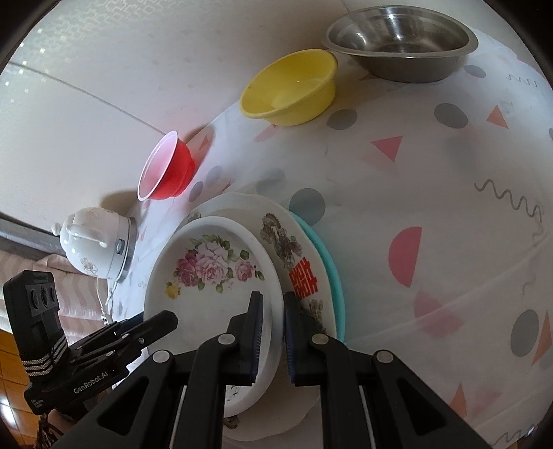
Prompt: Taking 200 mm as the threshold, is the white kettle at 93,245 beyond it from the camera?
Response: Yes

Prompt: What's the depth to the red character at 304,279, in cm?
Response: 11.6 cm

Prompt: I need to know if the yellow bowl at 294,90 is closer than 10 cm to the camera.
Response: No

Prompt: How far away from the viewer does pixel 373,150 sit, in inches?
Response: 5.7 in

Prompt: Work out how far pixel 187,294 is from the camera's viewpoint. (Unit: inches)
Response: 7.3 in

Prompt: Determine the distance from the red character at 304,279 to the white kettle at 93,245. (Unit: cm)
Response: 40.5 cm

